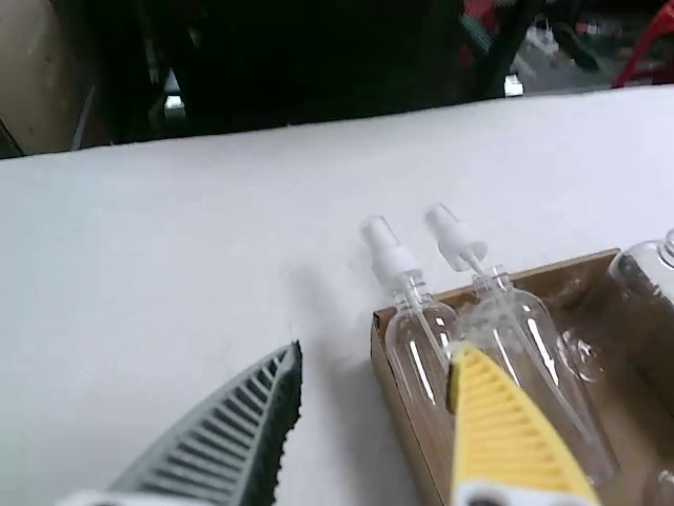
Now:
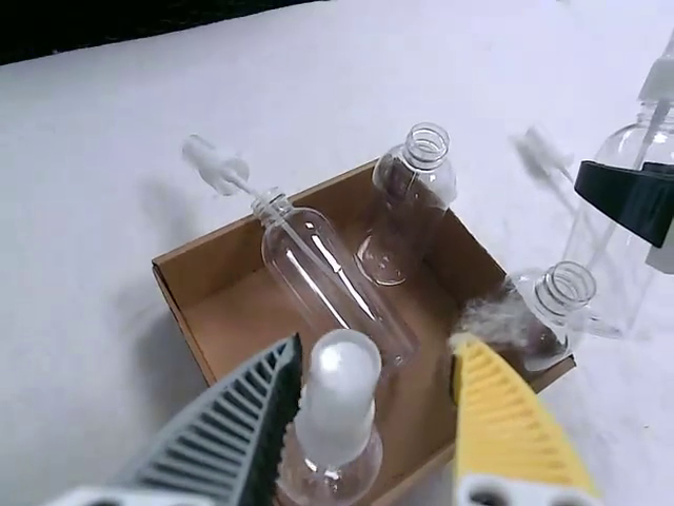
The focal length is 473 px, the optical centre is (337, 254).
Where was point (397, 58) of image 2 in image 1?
[608, 153]
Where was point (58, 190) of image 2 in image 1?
[281, 235]
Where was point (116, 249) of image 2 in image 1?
[323, 295]
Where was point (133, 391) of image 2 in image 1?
[327, 435]
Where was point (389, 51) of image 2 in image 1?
[599, 145]
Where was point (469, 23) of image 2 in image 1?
out of view
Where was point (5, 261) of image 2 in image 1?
[232, 290]
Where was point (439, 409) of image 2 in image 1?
out of view
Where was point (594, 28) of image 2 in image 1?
out of view
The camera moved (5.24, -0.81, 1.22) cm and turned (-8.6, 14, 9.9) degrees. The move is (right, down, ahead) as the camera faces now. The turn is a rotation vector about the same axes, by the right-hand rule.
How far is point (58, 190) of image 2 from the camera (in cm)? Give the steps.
Match in image 1: (281, 235)
Lens distortion: small
Without the rotation = (281, 235) rotated by (8.6, -14, -9.9) degrees = (147, 181)
Parallax in x = 147 − 58 = 89 px
Pixels from centre = 147 − 337 = -190 px
Depth = (focal length × move right − pixels from centre × move ahead) / parallax = (473 × 5.24 − (-190) × 1.22) / 89 = (2478.52 − (-231.8)) / 89 = 2710.32 / 89 = 30.5 cm
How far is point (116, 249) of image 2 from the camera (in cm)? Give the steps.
Match in image 1: (323, 295)
Lens distortion: small
Without the rotation = (323, 295) rotated by (8.6, -14, -9.9) degrees = (206, 236)
Parallax in x = 206 − 116 = 90 px
Pixels from centre = 206 − 337 = -131 px
Depth = (focal length × move right − pixels from centre × move ahead) / parallax = (473 × 5.24 − (-131) × 1.22) / 90 = (2478.52 − (-159.82)) / 90 = 2638.34 / 90 = 29.3 cm
